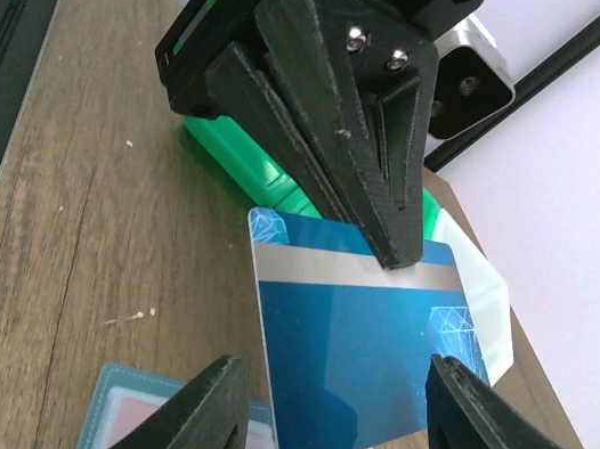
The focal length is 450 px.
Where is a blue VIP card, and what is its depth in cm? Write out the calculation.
Position in the image: (354, 329)
Opposite edges: (358, 230), (386, 441)
Size in pixels = sqrt((386 - 358)^2 + (441 - 230)^2) = 213 px
Actual size ≈ 5.2 cm
Depth = focal length * actual size / size in pixels = 450 * 5.2 / 213 = 11.0 cm
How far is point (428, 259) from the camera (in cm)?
14.1
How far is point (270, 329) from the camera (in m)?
0.090
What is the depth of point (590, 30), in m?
0.746
